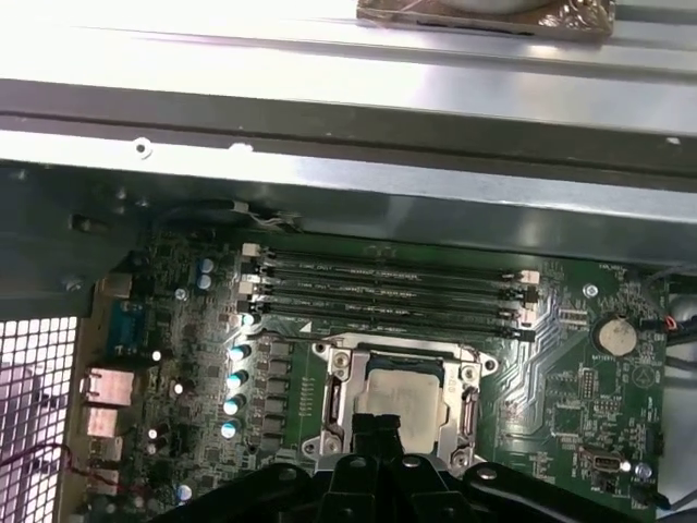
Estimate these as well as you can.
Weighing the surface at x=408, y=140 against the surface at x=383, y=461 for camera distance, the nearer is the surface at x=408, y=140.
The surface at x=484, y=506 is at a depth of 10.2 centimetres.
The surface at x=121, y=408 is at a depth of 21.8 centimetres.
